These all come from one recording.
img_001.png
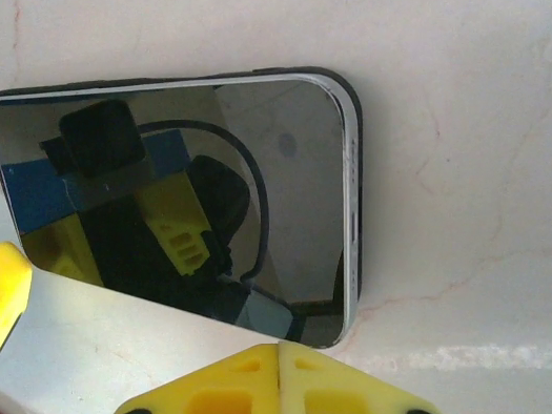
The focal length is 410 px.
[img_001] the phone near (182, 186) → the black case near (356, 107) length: 0.056 m
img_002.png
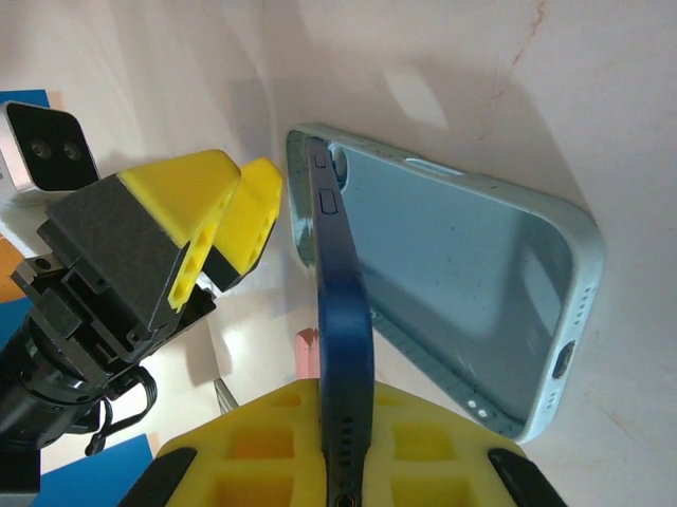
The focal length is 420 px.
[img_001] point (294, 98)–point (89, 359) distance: 0.170 m
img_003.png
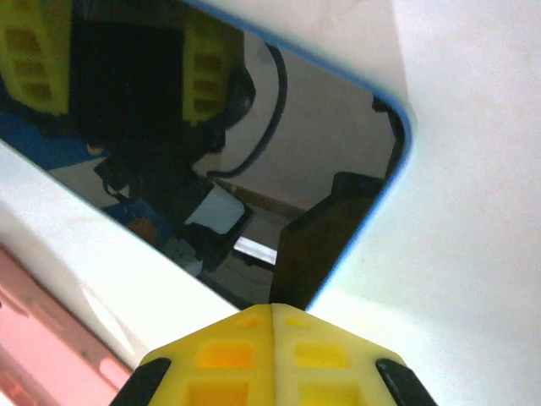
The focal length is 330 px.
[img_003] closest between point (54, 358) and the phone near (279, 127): the phone near (279, 127)
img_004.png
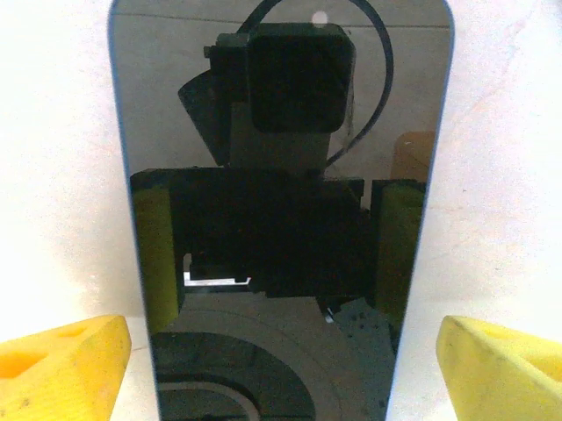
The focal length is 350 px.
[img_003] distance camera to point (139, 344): 0.140 m
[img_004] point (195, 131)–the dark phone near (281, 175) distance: 0.024 m
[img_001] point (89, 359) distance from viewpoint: 0.196 m
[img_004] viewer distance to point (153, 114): 0.084 m
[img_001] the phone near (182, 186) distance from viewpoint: 0.124 m
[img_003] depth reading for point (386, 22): 0.080 m
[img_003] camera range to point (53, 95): 0.118 m
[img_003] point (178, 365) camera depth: 0.062 m
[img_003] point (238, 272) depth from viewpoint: 0.110 m
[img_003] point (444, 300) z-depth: 0.093 m
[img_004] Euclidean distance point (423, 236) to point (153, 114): 0.079 m
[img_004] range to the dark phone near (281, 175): 0.090 m
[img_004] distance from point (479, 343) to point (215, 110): 0.081 m
